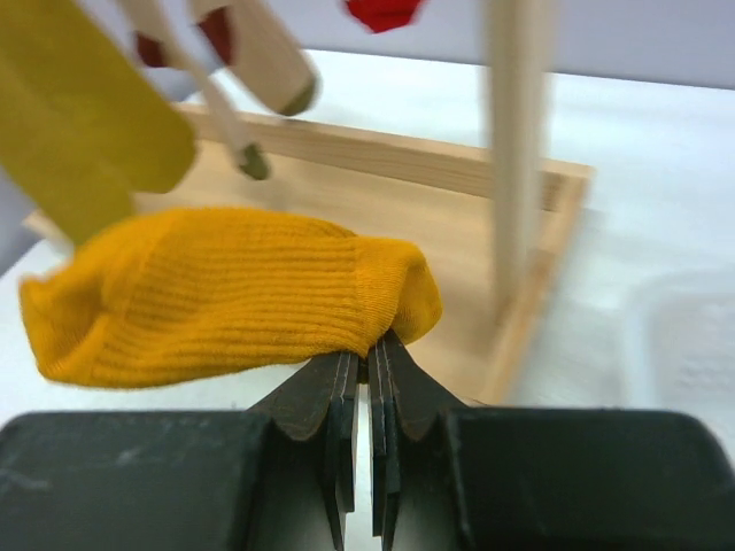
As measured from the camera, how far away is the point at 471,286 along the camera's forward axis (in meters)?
0.38

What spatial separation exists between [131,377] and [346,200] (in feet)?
1.25

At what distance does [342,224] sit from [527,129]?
0.903 ft

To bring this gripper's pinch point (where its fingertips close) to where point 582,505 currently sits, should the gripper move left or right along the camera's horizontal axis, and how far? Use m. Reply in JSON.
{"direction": "right", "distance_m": 0.017}

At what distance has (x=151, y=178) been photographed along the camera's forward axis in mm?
404

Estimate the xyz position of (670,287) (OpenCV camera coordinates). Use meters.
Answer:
(0.163, 0.007, 0.239)

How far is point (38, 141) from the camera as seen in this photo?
293mm

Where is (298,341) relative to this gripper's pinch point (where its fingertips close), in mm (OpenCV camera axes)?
(-14, -2, -35)

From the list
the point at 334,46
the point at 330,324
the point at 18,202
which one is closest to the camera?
the point at 330,324

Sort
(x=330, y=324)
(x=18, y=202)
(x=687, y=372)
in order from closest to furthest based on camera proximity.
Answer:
(x=330, y=324) < (x=687, y=372) < (x=18, y=202)

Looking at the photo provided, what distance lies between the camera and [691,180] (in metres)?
0.40

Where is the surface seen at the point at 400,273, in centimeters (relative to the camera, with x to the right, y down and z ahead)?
(0.9, 0.0, 12.1)

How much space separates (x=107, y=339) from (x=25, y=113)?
0.25 meters

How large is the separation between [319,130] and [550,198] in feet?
0.81

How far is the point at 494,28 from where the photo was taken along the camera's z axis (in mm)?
173

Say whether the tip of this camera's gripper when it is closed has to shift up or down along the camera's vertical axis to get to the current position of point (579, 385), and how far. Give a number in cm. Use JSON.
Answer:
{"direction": "down", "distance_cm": 6.1}

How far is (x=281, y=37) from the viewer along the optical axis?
0.44 m

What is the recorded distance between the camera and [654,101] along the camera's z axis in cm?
46.0

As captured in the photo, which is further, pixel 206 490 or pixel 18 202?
pixel 18 202

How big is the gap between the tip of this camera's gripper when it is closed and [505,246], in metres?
0.16

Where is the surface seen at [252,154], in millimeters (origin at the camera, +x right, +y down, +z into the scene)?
(-111, -118, 444)

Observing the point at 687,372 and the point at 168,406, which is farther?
the point at 168,406

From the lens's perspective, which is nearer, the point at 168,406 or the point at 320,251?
the point at 320,251

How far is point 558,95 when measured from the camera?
1.638ft

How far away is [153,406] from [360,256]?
1.157 ft

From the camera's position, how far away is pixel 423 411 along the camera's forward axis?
78mm

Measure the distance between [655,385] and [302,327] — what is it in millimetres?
192
